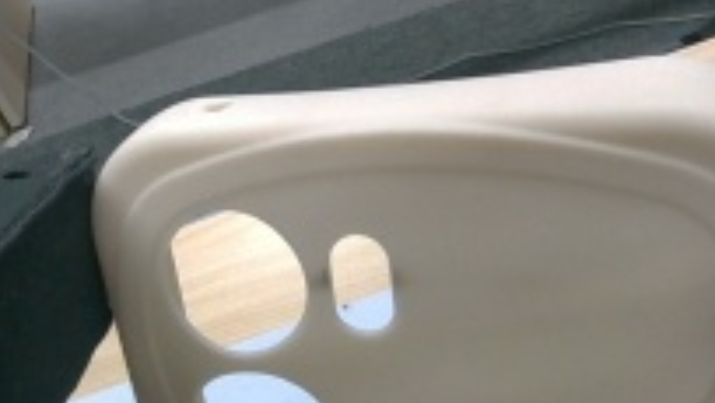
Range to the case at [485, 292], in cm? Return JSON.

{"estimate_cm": 8.5}

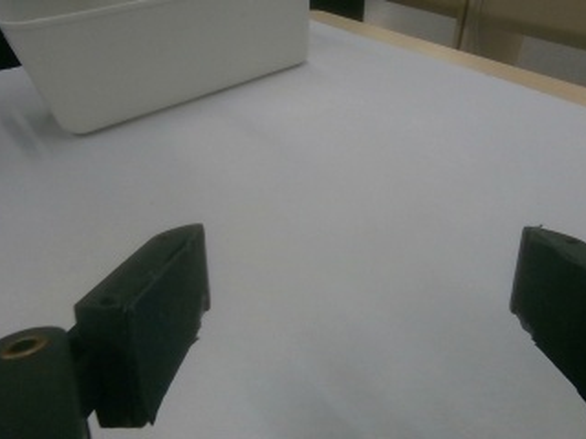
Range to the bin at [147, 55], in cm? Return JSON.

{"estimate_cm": 34.8}

